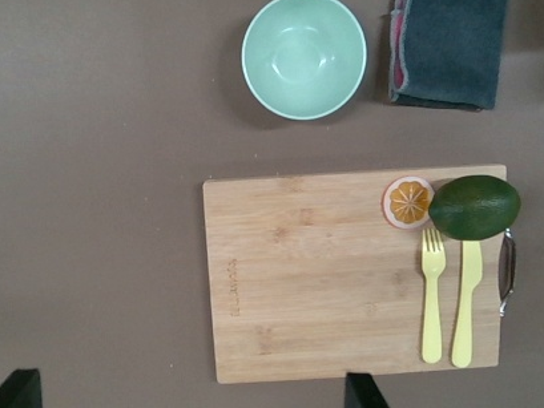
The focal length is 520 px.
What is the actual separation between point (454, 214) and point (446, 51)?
0.167m

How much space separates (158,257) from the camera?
57.6 cm

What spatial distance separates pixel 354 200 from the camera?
22.33 inches

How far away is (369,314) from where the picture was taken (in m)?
0.596

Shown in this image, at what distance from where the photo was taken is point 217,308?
0.582 m

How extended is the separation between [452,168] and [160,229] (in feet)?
1.078

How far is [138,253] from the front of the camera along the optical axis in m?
0.574

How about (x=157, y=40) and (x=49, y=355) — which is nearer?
(x=157, y=40)

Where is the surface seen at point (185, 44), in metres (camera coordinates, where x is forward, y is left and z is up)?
(0.536, 0.092, 0.169)

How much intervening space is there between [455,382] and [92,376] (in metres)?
0.433

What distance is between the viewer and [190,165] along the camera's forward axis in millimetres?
560

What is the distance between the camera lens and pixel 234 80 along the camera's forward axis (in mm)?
547

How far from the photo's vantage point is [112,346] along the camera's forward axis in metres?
0.592

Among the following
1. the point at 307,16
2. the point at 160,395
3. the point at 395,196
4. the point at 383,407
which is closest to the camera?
the point at 383,407

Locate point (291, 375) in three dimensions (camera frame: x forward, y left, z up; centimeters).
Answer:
(60.4, -2.2, -19.9)

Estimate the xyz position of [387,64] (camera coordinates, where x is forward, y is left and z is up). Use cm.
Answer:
(55.7, -12.2, 14.9)

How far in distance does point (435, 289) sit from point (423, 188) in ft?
0.384

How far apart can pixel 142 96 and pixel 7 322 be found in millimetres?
308

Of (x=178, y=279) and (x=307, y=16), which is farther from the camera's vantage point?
(x=178, y=279)

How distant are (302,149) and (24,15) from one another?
327mm

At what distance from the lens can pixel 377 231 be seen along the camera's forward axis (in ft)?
1.890

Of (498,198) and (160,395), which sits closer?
(498,198)

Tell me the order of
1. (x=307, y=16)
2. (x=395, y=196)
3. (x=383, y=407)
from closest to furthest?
(x=383, y=407)
(x=307, y=16)
(x=395, y=196)
